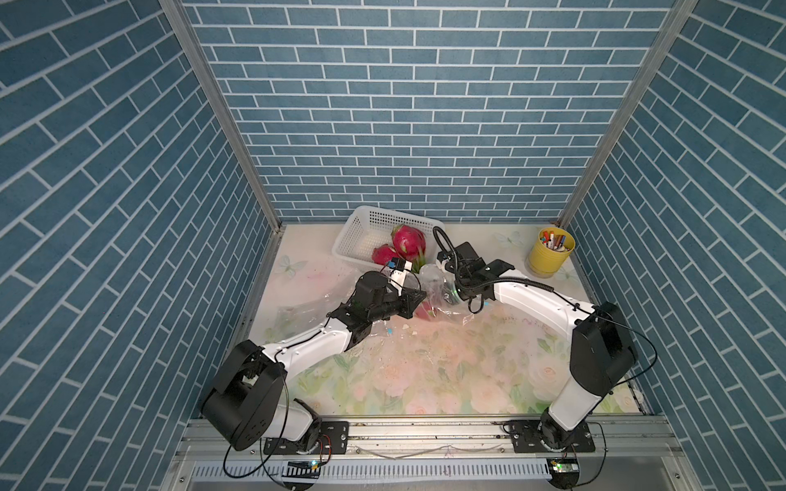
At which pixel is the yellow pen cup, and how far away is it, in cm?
(552, 246), 102.8 cm
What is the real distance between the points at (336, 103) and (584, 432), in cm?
112.0
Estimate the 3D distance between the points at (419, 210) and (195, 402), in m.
0.933
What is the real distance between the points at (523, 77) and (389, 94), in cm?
38.0
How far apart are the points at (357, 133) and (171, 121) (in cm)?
47.8
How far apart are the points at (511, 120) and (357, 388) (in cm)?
91.5
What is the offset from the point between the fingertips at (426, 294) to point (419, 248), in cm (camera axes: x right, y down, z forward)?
-1.3, -12.5, 17.3
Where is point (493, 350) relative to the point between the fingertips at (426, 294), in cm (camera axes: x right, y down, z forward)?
20.5, 17.9, 8.0
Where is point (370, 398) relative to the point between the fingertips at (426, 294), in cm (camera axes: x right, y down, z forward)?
-15.2, 28.2, -0.7
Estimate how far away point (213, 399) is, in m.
0.441
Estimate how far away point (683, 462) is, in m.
0.733
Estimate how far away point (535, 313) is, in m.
0.559
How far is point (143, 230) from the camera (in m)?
0.638
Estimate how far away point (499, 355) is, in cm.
89.4
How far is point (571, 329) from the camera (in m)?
0.485
